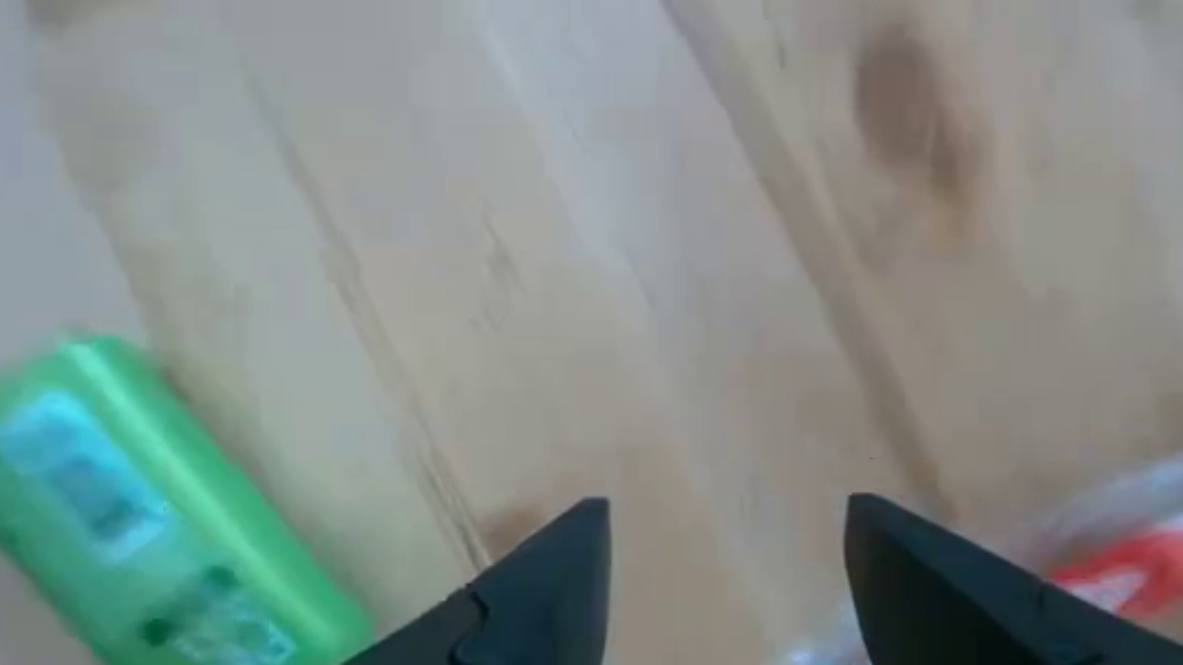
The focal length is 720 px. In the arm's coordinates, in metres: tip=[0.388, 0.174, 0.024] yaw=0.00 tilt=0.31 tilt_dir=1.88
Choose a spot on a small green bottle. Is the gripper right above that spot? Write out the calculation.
Small green bottle: at (118, 531)
Spot straight below the gripper: (741, 484)
Error right in the image ≈ -0.105 m
Error up in the image ≈ -0.004 m
Image right, in the arm's axes = (cos(yaw), sin(yaw)) = (cos(0.00), sin(0.00)) = (1.000, 0.000)
Image up, in the arm's axes = (-sin(yaw), cos(yaw)) = (0.000, 1.000)
Move = error right × image right + error up × image up = -0.105 × (1.000, 0.000) + (-0.004) × (0.000, 1.000) = (-0.105, -0.004) m
New position = tip + move = (0.388, 0.174) + (-0.105, -0.004) = (0.283, 0.170) m
Distance to move = √((-0.105)² + (-0.004)²) = 0.105 m
Lined up (within 0.02 m)? 0.105 ≥ 0.02, so no
